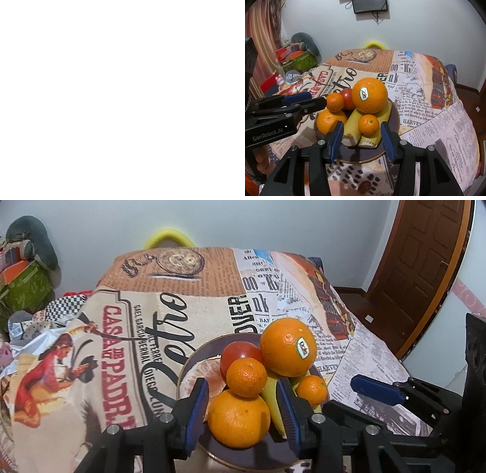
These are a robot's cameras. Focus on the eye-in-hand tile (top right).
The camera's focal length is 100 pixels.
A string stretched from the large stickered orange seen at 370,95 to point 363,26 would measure 119.2 cm.
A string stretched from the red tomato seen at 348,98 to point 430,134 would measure 19.6 cm.
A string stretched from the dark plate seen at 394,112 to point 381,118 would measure 4.7 cm.
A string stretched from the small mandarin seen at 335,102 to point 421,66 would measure 36.3 cm.
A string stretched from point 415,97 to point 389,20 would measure 108.3 cm.
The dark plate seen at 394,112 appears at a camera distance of 20.9 cm.
